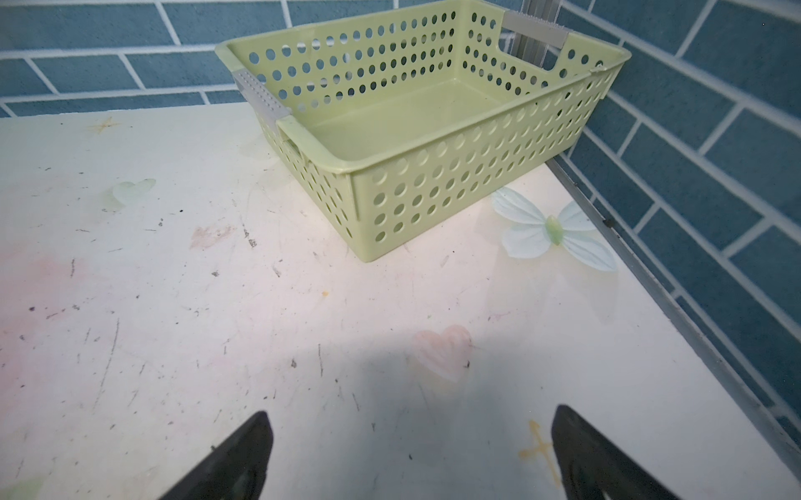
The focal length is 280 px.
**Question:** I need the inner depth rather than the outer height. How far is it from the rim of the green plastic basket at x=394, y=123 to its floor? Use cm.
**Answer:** 8 cm

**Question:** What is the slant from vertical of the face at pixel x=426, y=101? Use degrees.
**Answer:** 89°

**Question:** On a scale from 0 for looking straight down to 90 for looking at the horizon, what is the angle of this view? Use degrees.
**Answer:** 40°

